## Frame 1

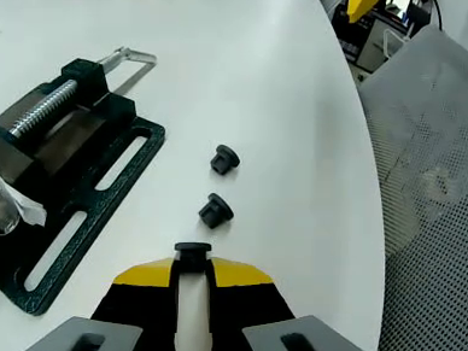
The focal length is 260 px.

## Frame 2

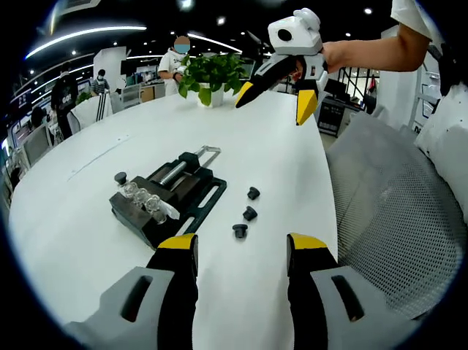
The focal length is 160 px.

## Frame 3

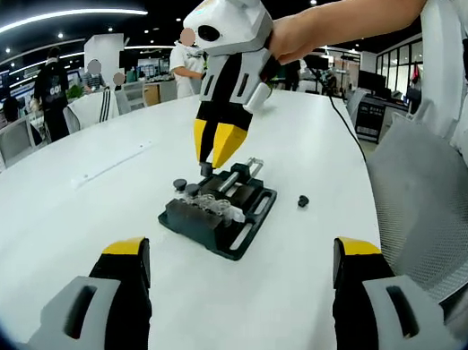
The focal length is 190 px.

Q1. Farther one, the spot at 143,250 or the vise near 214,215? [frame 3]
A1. The vise near 214,215 is further away.

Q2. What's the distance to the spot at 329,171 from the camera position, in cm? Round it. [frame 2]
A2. Its depth is about 33 centimeters.

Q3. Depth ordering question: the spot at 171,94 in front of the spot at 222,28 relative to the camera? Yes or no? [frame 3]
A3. no

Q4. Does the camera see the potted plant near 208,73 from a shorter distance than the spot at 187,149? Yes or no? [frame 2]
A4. no

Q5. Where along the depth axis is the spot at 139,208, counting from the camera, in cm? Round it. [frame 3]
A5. It's roughly 29 centimeters from the lens.

